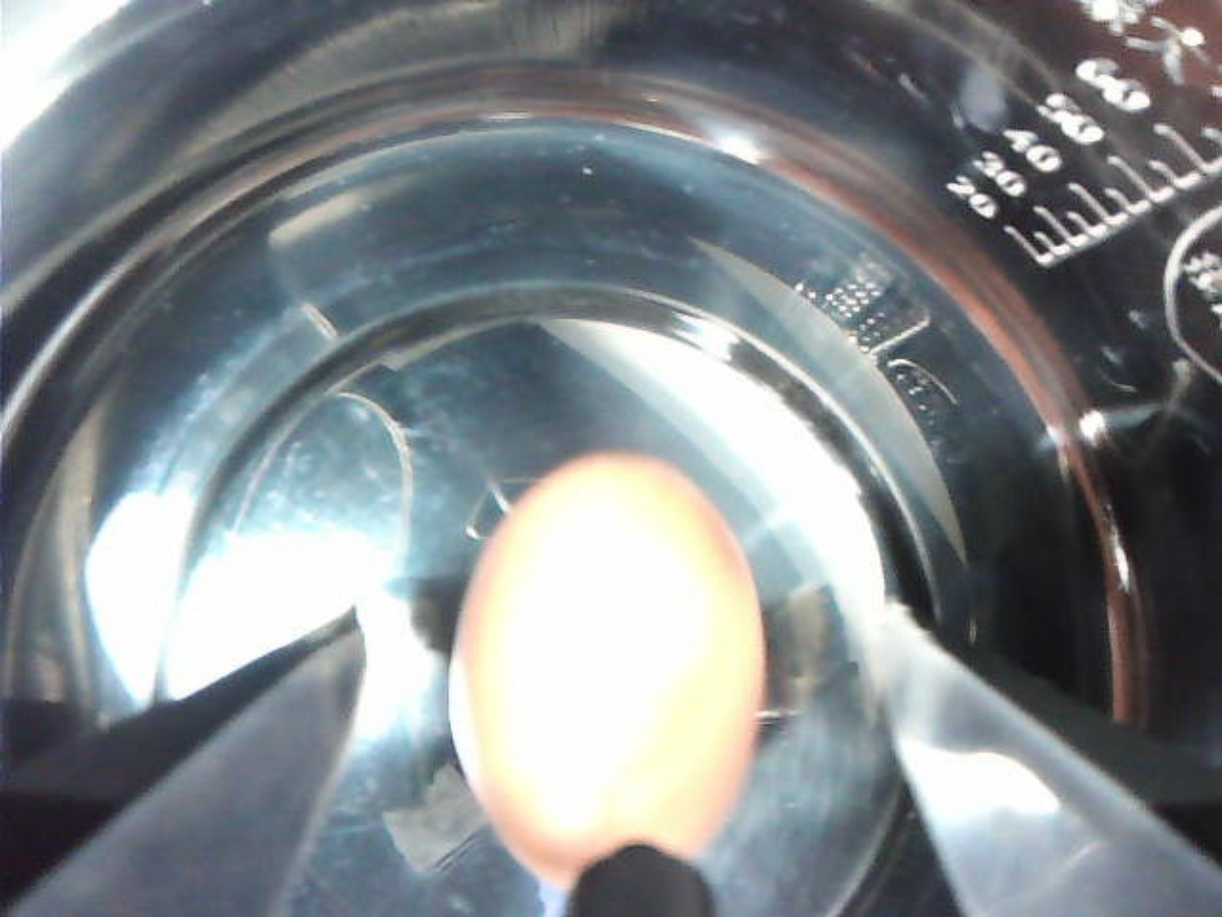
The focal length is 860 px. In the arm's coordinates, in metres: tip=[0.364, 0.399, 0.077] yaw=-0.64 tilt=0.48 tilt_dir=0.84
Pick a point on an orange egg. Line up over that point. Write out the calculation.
Orange egg: at (611, 660)
Spot straight below the gripper: (625, 622)
Gap right in the picture ≈ -0.003 m
Gap up in the picture ≈ -0.002 m
Picture right, in the arm's axes = (cos(yaw), sin(yaw)) = (cos(-0.64), sin(-0.64)) = (0.802, -0.597)
Picture up, in the arm's axes = (-sin(yaw), cos(yaw)) = (0.597, 0.802)
Move = gap right · picture right + gap up · picture up = -0.003 · (0.802, -0.597) + (-0.002) · (0.597, 0.802) = (-0.004, 0.000) m
New position = tip + move = (0.364, 0.399) + (-0.004, 0.000) = (0.360, 0.399) m
Distance to move = √((-0.004)² + 0.000²) = 0.004 m
Lined up already (within 0.02 m)? 0.004 < 0.02, so yes
